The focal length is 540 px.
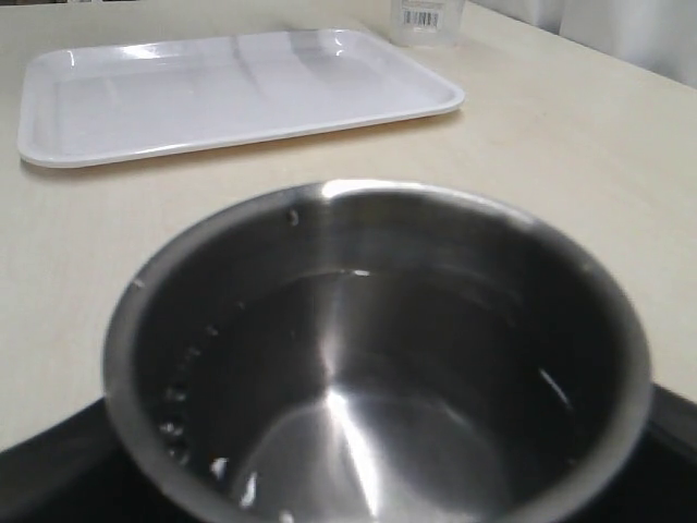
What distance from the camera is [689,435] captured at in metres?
0.066

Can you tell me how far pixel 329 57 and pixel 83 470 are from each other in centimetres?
42.9

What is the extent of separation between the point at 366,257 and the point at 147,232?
0.142m

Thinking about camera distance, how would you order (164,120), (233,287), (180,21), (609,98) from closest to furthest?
(233,287)
(164,120)
(609,98)
(180,21)

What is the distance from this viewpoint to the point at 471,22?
0.579m

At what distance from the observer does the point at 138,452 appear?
6.2 cm

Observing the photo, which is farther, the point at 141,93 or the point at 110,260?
the point at 141,93

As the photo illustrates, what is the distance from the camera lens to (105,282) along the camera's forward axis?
0.201 m

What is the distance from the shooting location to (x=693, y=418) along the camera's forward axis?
6.9 centimetres

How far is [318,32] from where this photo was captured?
0.469 meters

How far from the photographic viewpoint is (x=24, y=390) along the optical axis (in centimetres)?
16.0

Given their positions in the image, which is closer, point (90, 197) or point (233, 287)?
point (233, 287)

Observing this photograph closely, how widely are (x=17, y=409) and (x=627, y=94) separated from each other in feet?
1.391

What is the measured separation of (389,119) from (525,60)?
0.212 m

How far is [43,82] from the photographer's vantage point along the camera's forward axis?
1.191 ft

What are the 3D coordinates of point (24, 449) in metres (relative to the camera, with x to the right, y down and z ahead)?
(-0.038, 0.024, 0.063)

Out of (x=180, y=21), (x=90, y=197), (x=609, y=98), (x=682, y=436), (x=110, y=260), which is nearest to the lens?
(x=682, y=436)

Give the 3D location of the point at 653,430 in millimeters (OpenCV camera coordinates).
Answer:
(38, 24, 67)

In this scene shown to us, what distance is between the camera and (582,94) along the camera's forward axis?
40.1cm

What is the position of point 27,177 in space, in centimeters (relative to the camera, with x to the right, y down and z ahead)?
(-15.6, -3.1, 26.4)

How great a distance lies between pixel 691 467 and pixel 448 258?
0.060 metres

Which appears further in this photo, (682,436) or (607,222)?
(607,222)

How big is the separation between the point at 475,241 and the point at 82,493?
8.0cm
